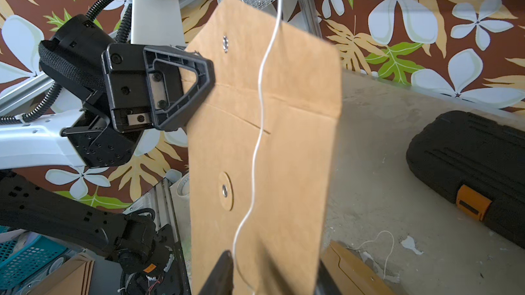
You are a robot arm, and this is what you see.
Is the black case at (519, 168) right of the gripper or left of it?
=> Right, that's it.
If the hand keeps moving straight where it points, how far until the fingertips are level with the black case (millimeters)?
=> Approximately 203 mm.
